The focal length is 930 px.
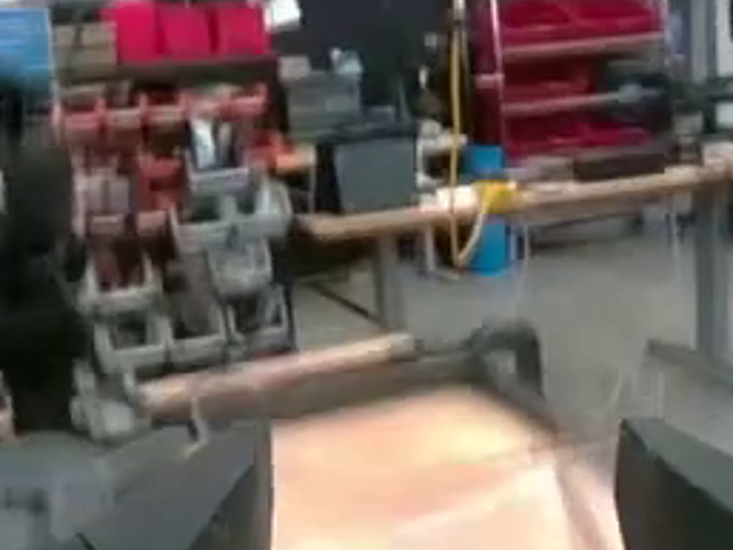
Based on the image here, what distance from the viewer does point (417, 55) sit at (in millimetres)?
5283

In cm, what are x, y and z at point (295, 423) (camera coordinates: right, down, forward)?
(-6.3, 13.0, 80.0)

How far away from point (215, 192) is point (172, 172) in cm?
12.0

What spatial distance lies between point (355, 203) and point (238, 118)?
386 mm

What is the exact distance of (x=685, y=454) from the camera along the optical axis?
0.301ft

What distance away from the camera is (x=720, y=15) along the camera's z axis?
5.47 meters

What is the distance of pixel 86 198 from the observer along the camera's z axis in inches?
23.67

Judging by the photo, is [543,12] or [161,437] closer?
[161,437]

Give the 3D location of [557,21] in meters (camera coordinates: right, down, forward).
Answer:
(1.077, -1.433, 5.248)

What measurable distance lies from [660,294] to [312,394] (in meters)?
3.64

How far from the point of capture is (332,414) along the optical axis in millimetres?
813

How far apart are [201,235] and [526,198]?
0.90 metres

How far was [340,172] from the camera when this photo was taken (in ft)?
8.10

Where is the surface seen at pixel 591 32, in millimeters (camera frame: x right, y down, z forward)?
(1273, -1370, 5256)

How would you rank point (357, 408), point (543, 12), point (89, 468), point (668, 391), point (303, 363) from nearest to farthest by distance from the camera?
point (89, 468)
point (357, 408)
point (303, 363)
point (668, 391)
point (543, 12)

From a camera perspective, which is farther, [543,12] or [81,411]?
[543,12]

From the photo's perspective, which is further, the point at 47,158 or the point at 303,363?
the point at 303,363

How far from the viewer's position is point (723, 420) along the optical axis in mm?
2849

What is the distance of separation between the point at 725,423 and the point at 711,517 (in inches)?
117.12

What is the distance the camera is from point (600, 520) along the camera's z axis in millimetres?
579

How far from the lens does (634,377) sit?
3.23 meters

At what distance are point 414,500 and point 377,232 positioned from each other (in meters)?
1.81

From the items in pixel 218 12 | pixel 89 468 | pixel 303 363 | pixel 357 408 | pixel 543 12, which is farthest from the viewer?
pixel 543 12
